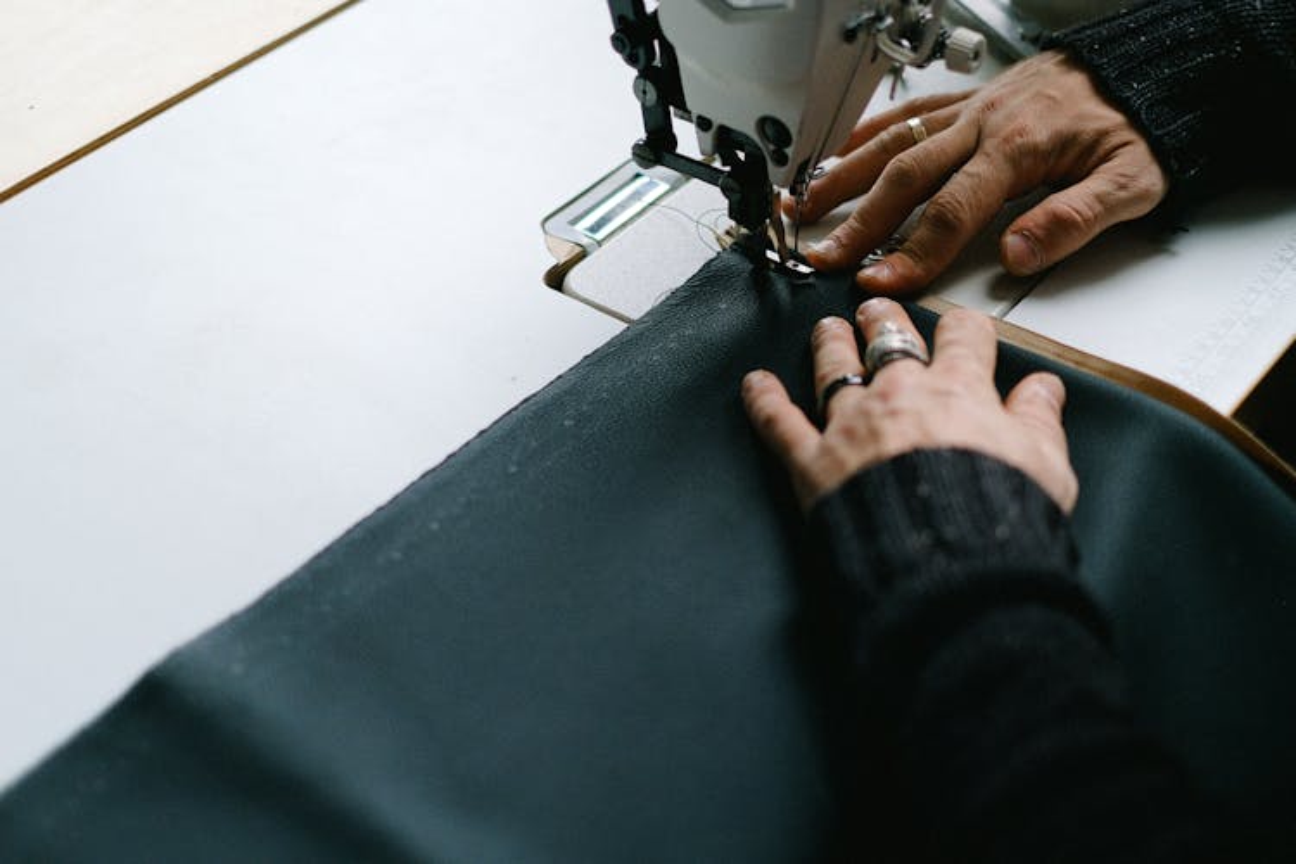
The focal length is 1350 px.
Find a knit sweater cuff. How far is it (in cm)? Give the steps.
Location: (939, 522)
Opposite edges: (814, 526), (1063, 519)
Size in pixels = sqrt((1063 - 814)**2 + (526 - 519)**2) = 249 px
Physical size ~ 9.5 cm
Depth = focal length * physical size / size in pixels = 1350 * 9.5 / 249 = 51.5 cm
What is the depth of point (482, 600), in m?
0.542
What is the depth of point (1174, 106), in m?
0.672
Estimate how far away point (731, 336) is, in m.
0.632
